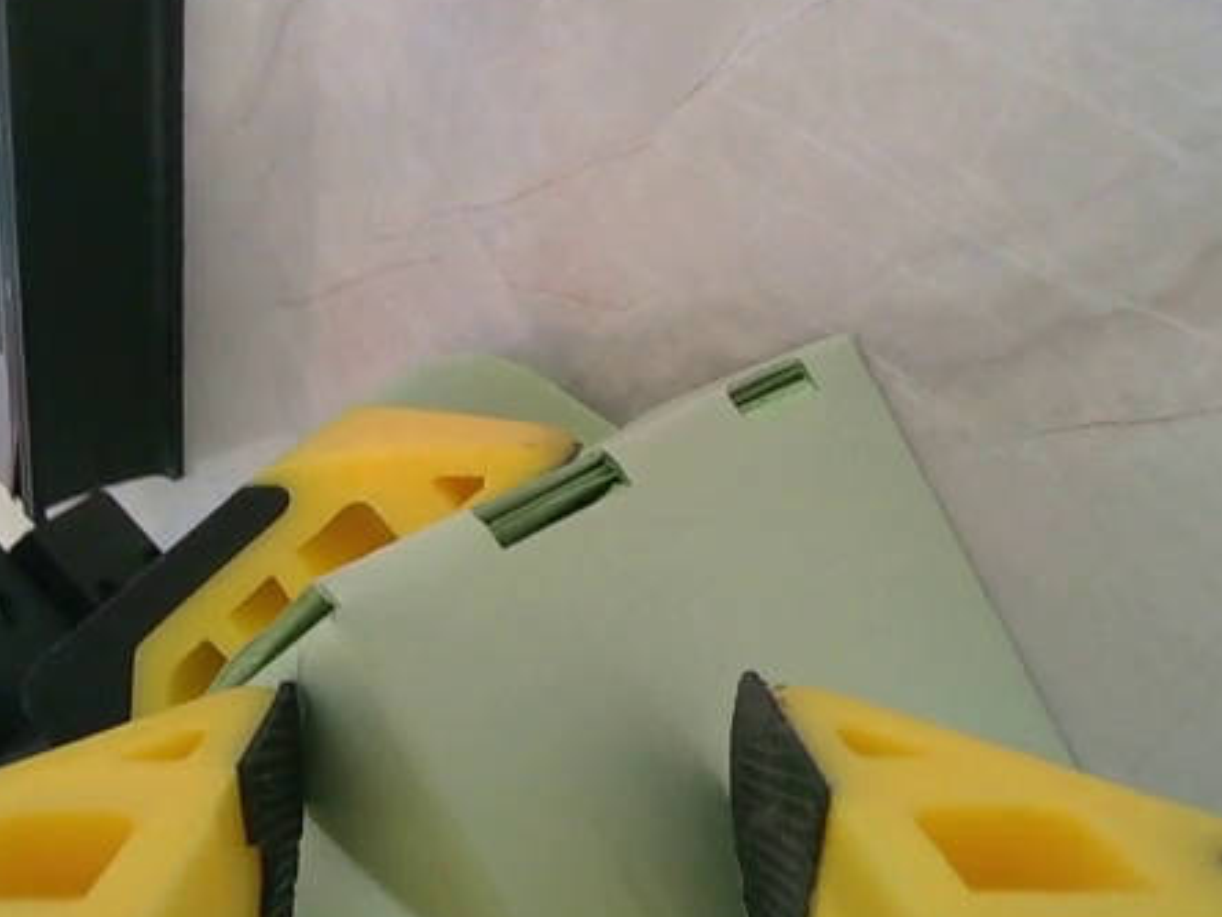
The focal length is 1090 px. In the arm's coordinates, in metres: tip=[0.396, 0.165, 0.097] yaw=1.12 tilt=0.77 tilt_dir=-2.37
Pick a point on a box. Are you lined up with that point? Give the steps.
Box: at (601, 665)
Going straight down, the gripper lands at: (522, 745)
Offset right in the picture ≈ -0.001 m
Offset up in the picture ≈ 0.003 m
Picture right, in the arm's axes = (cos(yaw), sin(yaw)) = (cos(1.12), sin(1.12)) = (0.436, 0.900)
Picture up, in the arm's axes = (-sin(yaw), cos(yaw)) = (-0.900, 0.436)
Move = offset right × picture right + offset up × picture up = -0.001 × (0.436, 0.900) + 0.003 × (-0.900, 0.436) = (-0.003, 0.000) m
New position = tip + move = (0.396, 0.165) + (-0.003, 0.000) = (0.393, 0.165) m
Length of the move = √((-0.003)² + 0.000²) = 0.003 m
Lined up (within 0.02 m)? 0.003 < 0.02, so yes
